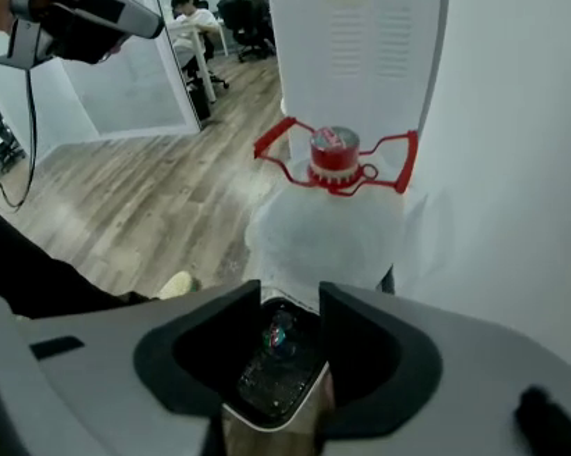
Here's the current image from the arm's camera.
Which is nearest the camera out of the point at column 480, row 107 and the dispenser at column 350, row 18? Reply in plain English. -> Of the point at column 480, row 107 and the dispenser at column 350, row 18, the one in front from the camera's view is the point at column 480, row 107.
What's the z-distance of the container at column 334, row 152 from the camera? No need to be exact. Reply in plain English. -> Looking through the camera, the container at column 334, row 152 is about 228 mm away.
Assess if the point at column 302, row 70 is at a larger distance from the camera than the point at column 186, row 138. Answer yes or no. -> No
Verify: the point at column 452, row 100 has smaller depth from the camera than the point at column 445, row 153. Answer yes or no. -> Yes
